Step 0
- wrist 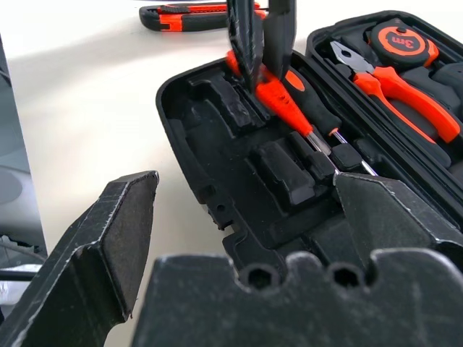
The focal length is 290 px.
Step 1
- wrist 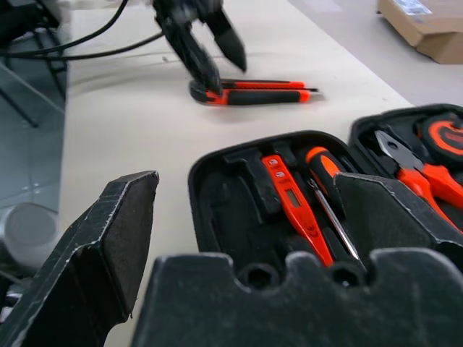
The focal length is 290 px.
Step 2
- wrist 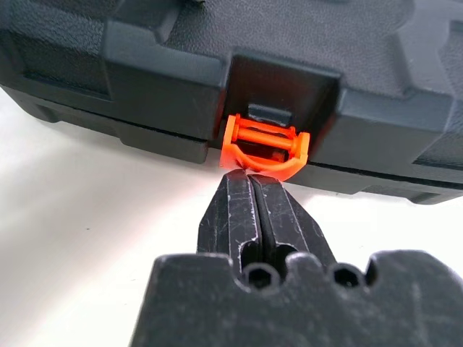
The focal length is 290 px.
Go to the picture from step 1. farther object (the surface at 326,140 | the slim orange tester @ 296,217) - the surface at 326,140
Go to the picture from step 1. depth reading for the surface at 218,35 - 30.6cm
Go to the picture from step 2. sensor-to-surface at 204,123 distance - 10.1cm
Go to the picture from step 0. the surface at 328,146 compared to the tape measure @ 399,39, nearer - the surface at 328,146
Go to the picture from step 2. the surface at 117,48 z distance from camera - 8.4cm
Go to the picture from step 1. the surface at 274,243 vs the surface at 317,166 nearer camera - the surface at 274,243
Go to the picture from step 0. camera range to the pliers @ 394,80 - 23.5cm
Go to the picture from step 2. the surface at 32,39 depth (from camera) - 8.8cm
